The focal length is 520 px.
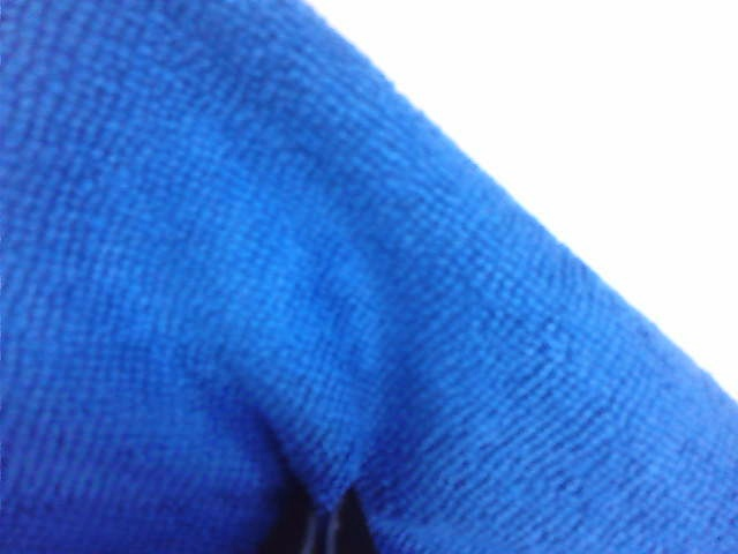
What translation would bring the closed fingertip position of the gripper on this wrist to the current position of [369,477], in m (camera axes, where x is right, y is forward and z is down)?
(0.008, 0.001, -0.001)

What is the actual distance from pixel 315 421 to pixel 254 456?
1.4 cm

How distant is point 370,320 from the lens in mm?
89

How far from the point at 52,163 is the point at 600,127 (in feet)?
0.353

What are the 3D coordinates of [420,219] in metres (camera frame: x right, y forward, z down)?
(0.007, 0.082, -0.009)

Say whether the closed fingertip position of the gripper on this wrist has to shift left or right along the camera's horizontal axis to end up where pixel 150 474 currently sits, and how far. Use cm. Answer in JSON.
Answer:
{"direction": "left", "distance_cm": 3.1}

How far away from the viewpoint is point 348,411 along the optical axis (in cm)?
9.2

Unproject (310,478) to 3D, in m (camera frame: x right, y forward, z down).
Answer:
(-0.012, 0.092, 0.035)

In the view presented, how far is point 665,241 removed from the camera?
0.126 m

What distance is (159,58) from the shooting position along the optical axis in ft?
0.245

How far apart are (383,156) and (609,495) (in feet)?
0.231

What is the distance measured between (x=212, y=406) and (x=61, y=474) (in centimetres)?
2.7

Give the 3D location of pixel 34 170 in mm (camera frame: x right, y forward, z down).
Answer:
(-49, 75, -15)

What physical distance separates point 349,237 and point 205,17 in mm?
37

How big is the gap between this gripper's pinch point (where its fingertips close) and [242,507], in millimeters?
17

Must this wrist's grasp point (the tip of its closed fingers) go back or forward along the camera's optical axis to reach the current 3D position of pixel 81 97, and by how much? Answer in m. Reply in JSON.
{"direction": "back", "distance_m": 0.021}

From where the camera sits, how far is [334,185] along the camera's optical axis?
0.082 meters

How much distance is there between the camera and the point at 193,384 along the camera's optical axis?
0.091 m

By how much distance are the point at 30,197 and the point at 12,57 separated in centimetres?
1.9

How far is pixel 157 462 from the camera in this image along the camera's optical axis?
0.092 meters

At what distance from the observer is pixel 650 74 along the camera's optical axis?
0.121 m

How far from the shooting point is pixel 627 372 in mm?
88
